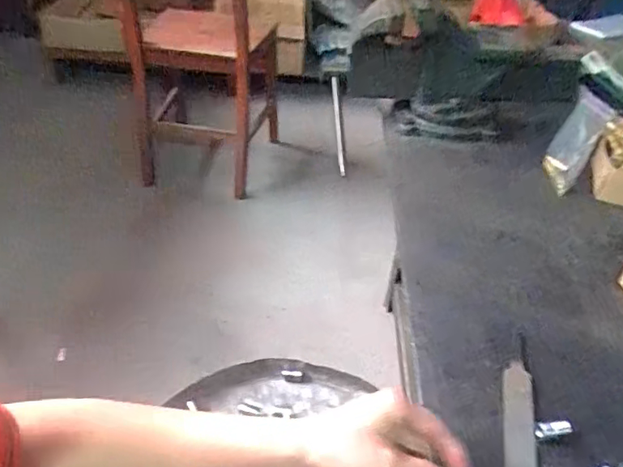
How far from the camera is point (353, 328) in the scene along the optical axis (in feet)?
4.50

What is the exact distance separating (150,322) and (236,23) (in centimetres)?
103.8

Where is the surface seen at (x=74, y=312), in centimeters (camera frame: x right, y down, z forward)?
(-61.9, 20.7, 136.8)

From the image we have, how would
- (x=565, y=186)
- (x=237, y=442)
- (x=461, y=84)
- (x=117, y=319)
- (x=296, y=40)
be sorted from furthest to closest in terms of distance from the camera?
(x=296, y=40), (x=117, y=319), (x=461, y=84), (x=565, y=186), (x=237, y=442)

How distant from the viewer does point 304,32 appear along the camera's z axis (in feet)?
7.33

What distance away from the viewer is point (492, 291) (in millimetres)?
611

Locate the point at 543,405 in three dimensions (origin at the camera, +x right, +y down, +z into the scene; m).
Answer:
(0.213, 0.158, 0.481)

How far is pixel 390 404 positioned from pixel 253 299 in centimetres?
107.4

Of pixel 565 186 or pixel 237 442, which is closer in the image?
pixel 237 442

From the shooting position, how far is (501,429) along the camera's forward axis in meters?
0.46

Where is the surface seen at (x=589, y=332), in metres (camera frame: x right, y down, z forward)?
(0.302, 0.108, 0.570)

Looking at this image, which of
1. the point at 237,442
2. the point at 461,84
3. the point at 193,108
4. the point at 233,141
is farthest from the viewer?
the point at 193,108

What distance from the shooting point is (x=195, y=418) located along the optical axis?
376 mm

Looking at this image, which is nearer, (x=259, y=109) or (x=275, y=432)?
(x=275, y=432)

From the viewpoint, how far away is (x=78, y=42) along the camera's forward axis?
7.323 feet

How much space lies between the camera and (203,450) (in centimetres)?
36.4

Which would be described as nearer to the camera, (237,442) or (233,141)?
(237,442)

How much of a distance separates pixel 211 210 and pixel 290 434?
4.049 ft

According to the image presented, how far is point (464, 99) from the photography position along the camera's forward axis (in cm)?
87.2

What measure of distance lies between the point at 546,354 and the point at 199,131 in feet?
4.81

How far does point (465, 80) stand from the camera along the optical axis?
86.7 centimetres

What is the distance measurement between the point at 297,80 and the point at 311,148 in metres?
0.36

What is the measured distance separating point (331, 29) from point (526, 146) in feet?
5.02
